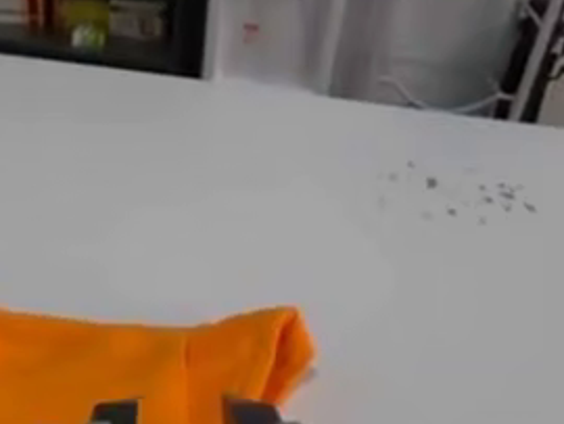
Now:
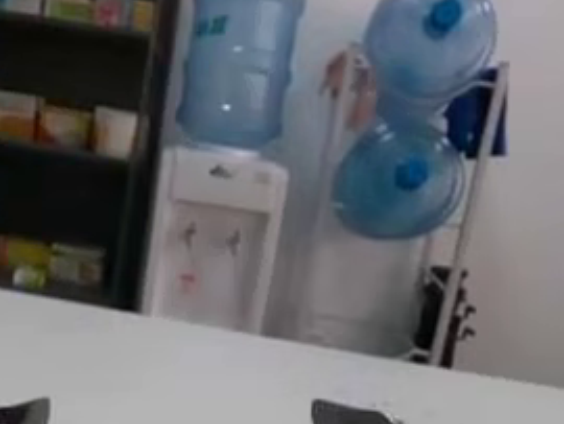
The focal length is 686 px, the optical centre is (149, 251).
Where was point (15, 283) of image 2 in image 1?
[74, 45]
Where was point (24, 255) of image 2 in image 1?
[82, 13]
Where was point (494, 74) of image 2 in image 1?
out of view
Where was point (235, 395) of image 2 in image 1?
[262, 158]
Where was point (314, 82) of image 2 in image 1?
out of view
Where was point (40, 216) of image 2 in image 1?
out of view
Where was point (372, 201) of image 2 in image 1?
out of view
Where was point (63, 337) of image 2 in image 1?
[94, 105]
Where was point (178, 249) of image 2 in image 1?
out of view
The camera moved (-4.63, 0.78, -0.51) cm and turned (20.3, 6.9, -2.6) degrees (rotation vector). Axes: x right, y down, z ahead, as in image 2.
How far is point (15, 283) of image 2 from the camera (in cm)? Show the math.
Match in image 1: (74, 45)
Lens distortion: small
With the camera's turn undone = (74, 45) rotated by (-20.3, -6.9, 2.6) degrees = (-3, 288)
Parallax in x = -3 - 15 = -18 px
Pixels from centre = -3 - 149 = -152 px
Depth = (focal length * move right - pixels from centre * move ahead) / parallax = (686 * (-4.63) - (-152) * (-0.51)) / (-18) = (-3176.18 - 77.52) / (-18) = -3253.7 / (-18) = 180.8 cm
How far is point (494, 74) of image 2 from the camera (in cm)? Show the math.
Match in image 1: out of view, so can't triangulate
Depth by eye: about 152.5 cm
